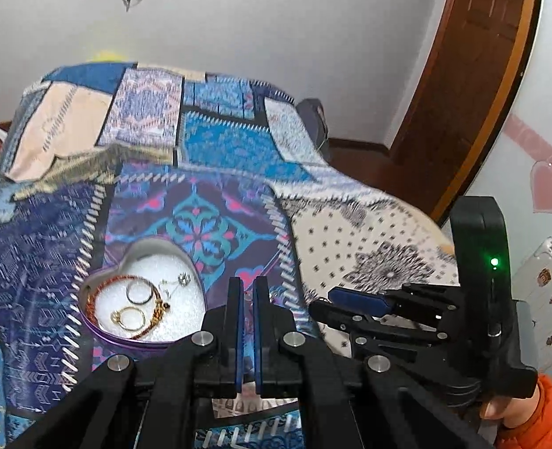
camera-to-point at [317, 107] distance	154 cm
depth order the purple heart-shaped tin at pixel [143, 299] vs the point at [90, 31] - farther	the point at [90, 31]
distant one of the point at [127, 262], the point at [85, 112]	the point at [85, 112]
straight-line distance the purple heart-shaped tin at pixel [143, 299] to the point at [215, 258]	9 cm
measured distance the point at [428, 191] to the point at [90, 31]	239 cm
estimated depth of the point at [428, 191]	185 cm
